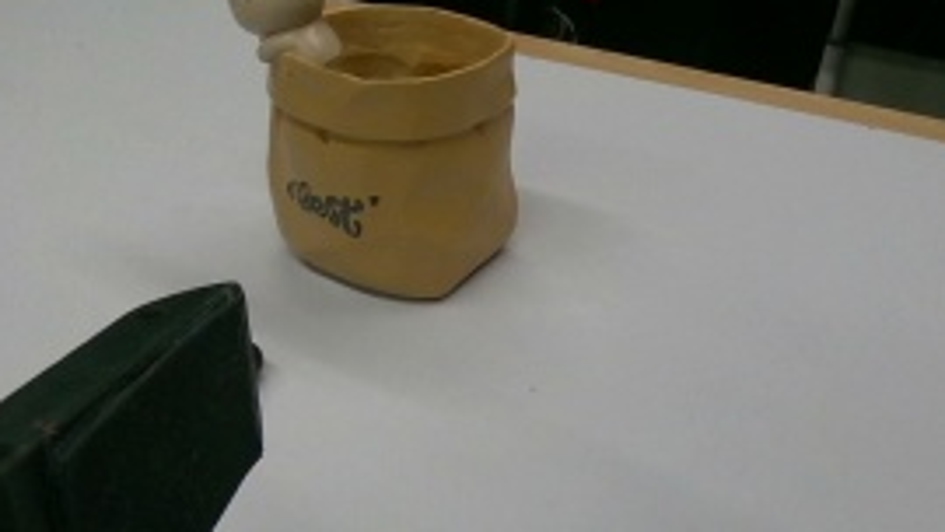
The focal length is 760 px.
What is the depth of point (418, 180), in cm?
22.7
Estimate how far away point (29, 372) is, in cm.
21.8
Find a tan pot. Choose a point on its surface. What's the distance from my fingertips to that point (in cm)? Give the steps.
Where the fingertips would meet: pixel (618, 324), depth ~ 11.2 cm
Tan pot: pixel (393, 120), depth ~ 21.4 cm
Ahead = object depth - fingertip depth = 21.4 - 11.2 = 10.2 cm
Right of the fingertips ~ -5.5 cm
Down from the fingertips ~ -5.1 cm
Total distance = sqrt(ahead**2 + right**2 + down**2) = sqrt(10.2**2 + (-5.5)**2 + (-5.1)**2) = 12.7 cm
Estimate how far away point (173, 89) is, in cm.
40.0
